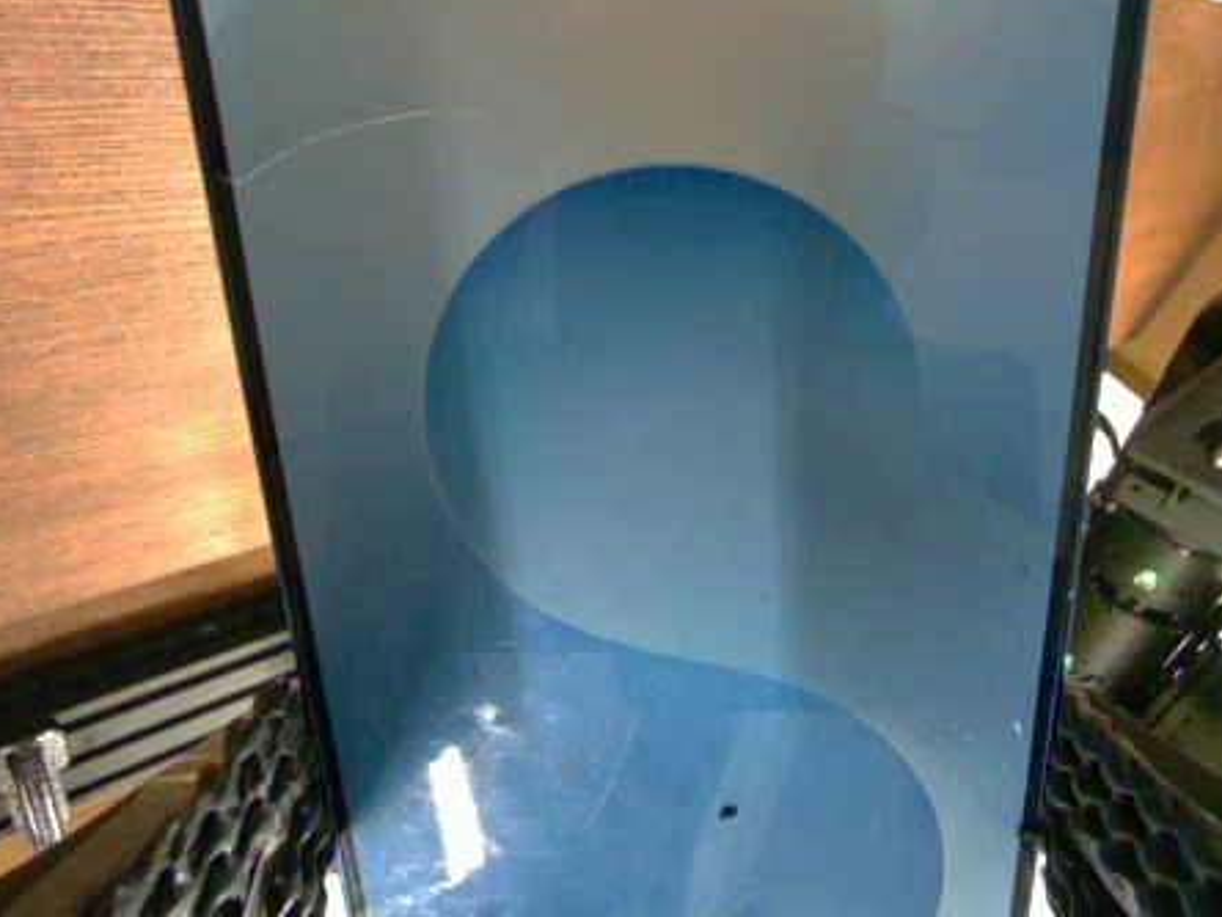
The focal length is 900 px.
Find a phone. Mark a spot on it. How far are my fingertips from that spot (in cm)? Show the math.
Where the fingertips would meet: pixel (686, 739), depth ≈ 9.5 cm
Phone: pixel (667, 183), depth ≈ 7.8 cm
Forward = object depth - fingertip depth = 7.8 - 9.5 = -1.7 cm
Right of the fingertips ≈ -0.2 cm
Down from the fingertips ≈ -5.5 cm
Distance = √(forward² + right² + down²) = √((-1.7)² + (-0.2)² + (-5.5)²) = 5.8 cm
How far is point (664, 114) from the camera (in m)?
0.077
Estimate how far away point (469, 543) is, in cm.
8.7
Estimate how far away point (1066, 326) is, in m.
0.084
